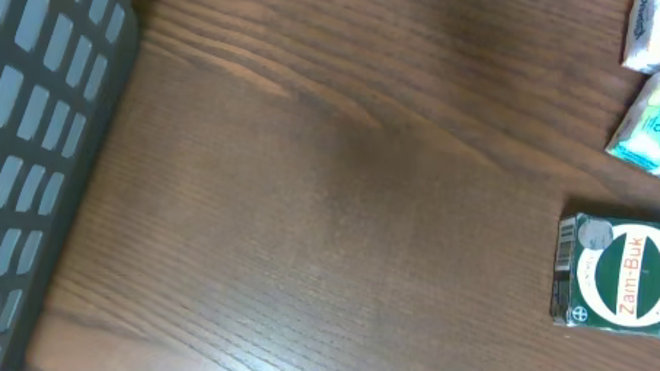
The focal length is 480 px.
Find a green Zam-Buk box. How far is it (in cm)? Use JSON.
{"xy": [625, 259], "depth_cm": 25.6}
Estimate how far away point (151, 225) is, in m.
0.32
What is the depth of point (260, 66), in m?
0.32
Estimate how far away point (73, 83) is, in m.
0.25
